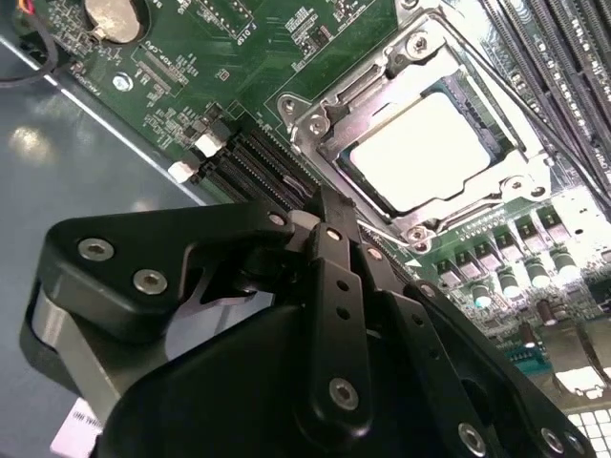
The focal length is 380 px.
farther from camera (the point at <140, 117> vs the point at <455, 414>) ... point at <140, 117>
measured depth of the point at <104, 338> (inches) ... 3
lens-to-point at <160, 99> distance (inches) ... 6
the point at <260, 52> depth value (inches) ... 6
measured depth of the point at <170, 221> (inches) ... 3
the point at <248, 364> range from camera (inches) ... 3
